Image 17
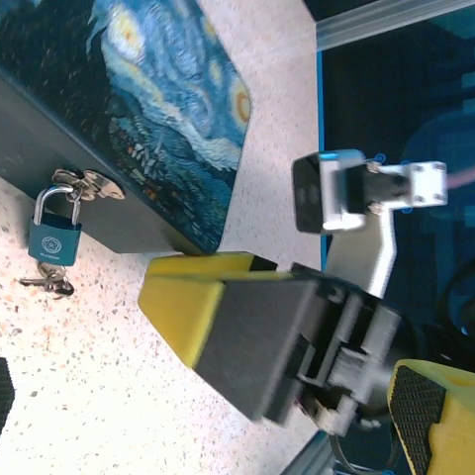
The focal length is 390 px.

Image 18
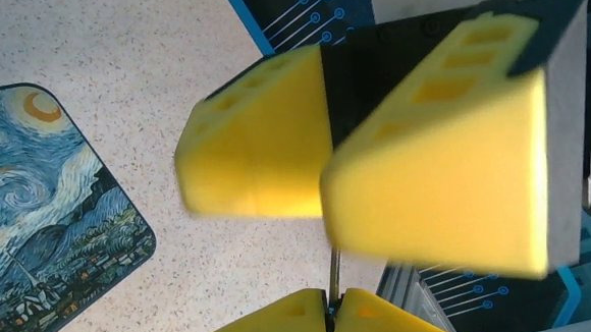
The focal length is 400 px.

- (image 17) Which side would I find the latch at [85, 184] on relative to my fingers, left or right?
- Left.
